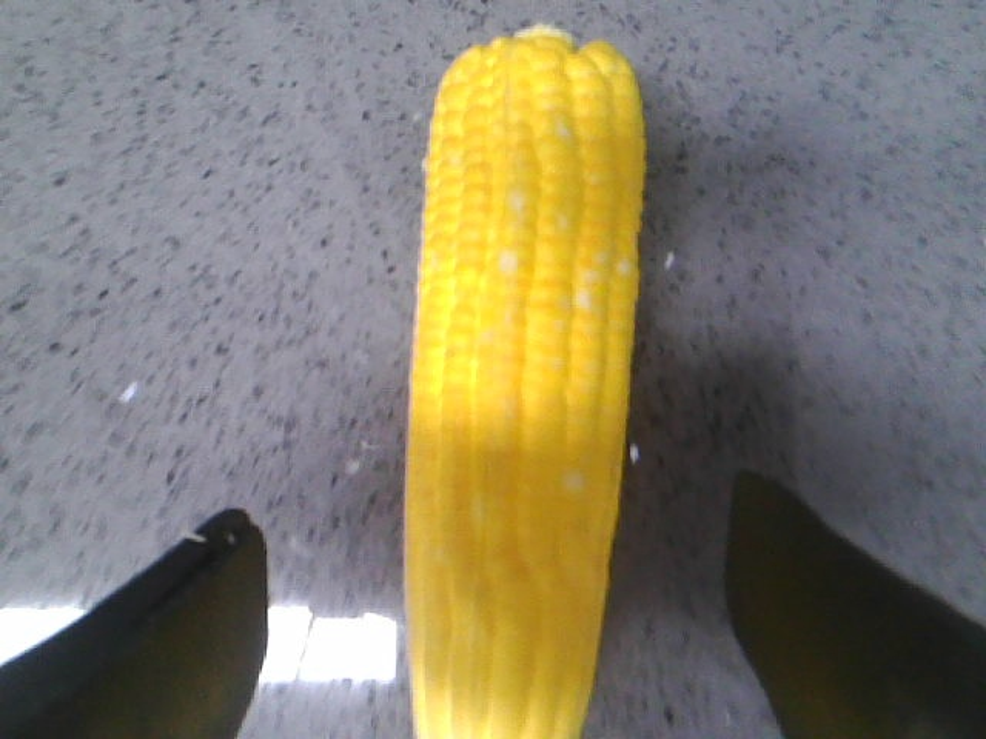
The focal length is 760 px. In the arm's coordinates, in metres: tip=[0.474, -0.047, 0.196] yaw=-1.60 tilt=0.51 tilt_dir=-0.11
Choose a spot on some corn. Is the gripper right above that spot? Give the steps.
Corn: pixel (535, 153)
Where the gripper would land: (498, 539)
Gap right in the image ≈ 0.009 m
Gap up in the image ≈ 0.077 m
Image right, in the arm's axes = (cos(yaw), sin(yaw)) = (cos(-1.60), sin(-1.60)) = (-0.029, -1.000)
Image up, in the arm's axes = (-sin(yaw), cos(yaw)) = (1.000, -0.029)
Move = gap right · image right + gap up · image up = 0.009 · (-0.029, -1.000) + 0.077 · (1.000, -0.029) = (0.077, -0.011) m
New position = tip + move = (0.474, -0.047) + (0.077, -0.011) = (0.551, -0.058) m
Distance to move = √(0.077² + (-0.011)²) = 0.078 m
Lined up (within 0.02 m)? 0.078 ≥ 0.02, so no
